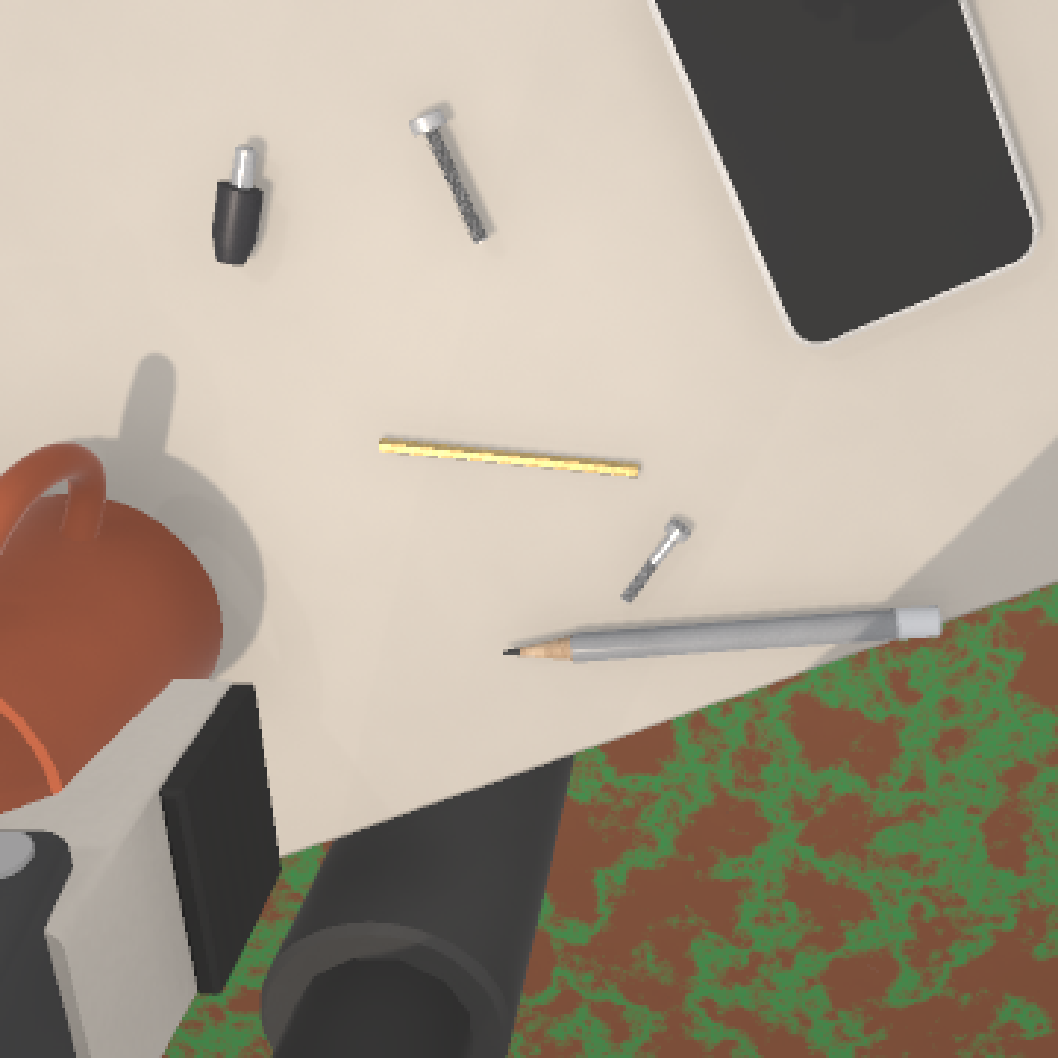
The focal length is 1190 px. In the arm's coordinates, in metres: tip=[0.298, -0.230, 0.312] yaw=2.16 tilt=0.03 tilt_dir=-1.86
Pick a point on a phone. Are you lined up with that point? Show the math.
Phone: at (853, 151)
Spot straight below the gripper: (758, 276)
Error right in the picture: about 0.023 m
Error up in the picture: about 0.035 m
Picture right, in the arm's axes = (cos(yaw), sin(yaw)) = (cos(2.16), sin(2.16)) = (-0.556, 0.831)
Picture up, in the arm's axes = (-sin(yaw), cos(yaw)) = (-0.831, -0.556)
Move = error right * picture right + error up * picture up = 0.023 * (-0.556, 0.831) + 0.035 * (-0.831, -0.556) = (-0.042, 0.000) m
Goal = tip + move = (0.298, -0.230) + (-0.042, 0.000) = (0.256, -0.230) m
Length of the move = sqrt((-0.042)^2 + 0.000^2) = 0.042 m
Lined up (within 0.02 m)? 0.042 >= 0.02, so no
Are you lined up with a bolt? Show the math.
Bolt: at (448, 168)
Spot straight below the gripper: (758, 276)
Error right in the picture: about -0.085 m
Error up in the picture: about 0.026 m
Picture right, in the arm's axes = (cos(yaw), sin(yaw)) = (cos(2.16), sin(2.16)) = (-0.556, 0.831)
Picture up, in the arm's axes = (-sin(yaw), cos(yaw)) = (-0.831, -0.556)
Move = error right * picture right + error up * picture up = -0.085 * (-0.556, 0.831) + 0.026 * (-0.831, -0.556) = (0.026, -0.085) m
Goal = tip + move = (0.298, -0.230) + (0.026, -0.085) = (0.324, -0.315) m
Length of the move = sqrt(0.026^2 + (-0.085)^2) = 0.089 m
Lined up (within 0.02 m)? 0.089 >= 0.02, so no
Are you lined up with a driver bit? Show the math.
Driver bit: at (506, 456)
Spot straight below the gripper: (758, 276)
Error right in the picture: about -0.072 m
Error up in the picture: about -0.055 m
Picture right, in the arm's axes = (cos(yaw), sin(yaw)) = (cos(2.16), sin(2.16)) = (-0.556, 0.831)
Picture up, in the arm's axes = (-sin(yaw), cos(yaw)) = (-0.831, -0.556)
Move = error right * picture right + error up * picture up = -0.072 * (-0.556, 0.831) + (-0.055) * (-0.831, -0.556) = (0.086, -0.029) m
Goal = tip + move = (0.298, -0.230) + (0.086, -0.029) = (0.384, -0.259) m
Length of the move = sqrt(0.086^2 + (-0.029)^2) = 0.091 m
Lined up (within 0.02 m)? 0.091 >= 0.02, so no
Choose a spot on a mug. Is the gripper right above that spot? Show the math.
Mug: at (24, 648)
Spot straight below the gripper: (758, 276)
Error right in the picture: about -0.181 m
Error up in the picture: about -0.084 m
Picture right, in the arm's axes = (cos(yaw), sin(yaw)) = (cos(2.16), sin(2.16)) = (-0.556, 0.831)
Picture up, in the arm's axes = (-sin(yaw), cos(yaw)) = (-0.831, -0.556)
Move = error right * picture right + error up * picture up = -0.181 * (-0.556, 0.831) + (-0.084) * (-0.831, -0.556) = (0.170, -0.104) m
Goal = tip + move = (0.298, -0.230) + (0.170, -0.104) = (0.468, -0.334) m
Length of the move = sqrt(0.170^2 + (-0.104)^2) = 0.199 m
Lined up (within 0.02 m)? 0.199 >= 0.02, so no
